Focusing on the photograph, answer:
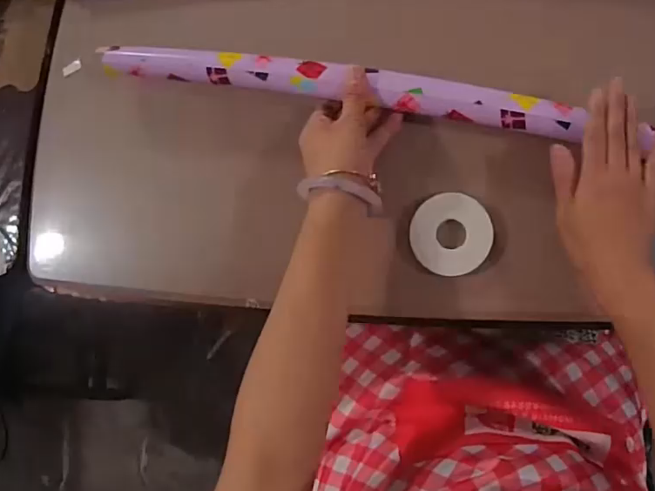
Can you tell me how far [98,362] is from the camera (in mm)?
1277

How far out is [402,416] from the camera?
51.9cm

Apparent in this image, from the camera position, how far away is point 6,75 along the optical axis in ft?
1.875

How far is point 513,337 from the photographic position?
1.761ft

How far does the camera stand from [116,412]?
139.2 cm

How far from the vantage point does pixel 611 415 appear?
471 millimetres
